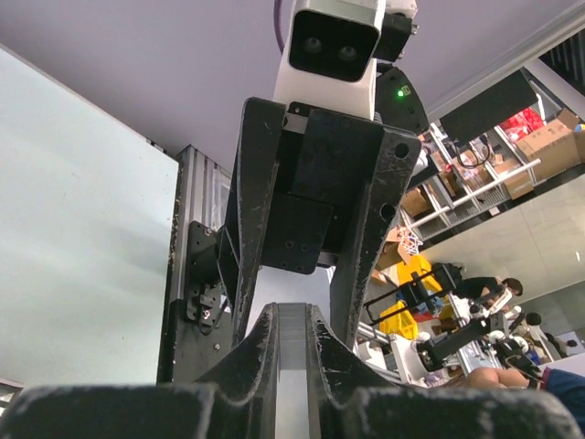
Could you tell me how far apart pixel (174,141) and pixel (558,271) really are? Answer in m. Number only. 4.659
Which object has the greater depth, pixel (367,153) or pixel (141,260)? pixel (141,260)
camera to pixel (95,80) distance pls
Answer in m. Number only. 0.693
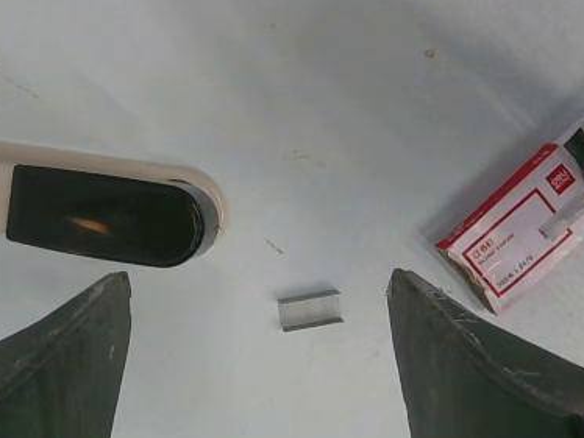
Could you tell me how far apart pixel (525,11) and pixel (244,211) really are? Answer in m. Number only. 0.148
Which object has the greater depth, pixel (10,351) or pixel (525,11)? pixel (525,11)
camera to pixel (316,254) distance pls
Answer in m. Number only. 0.262
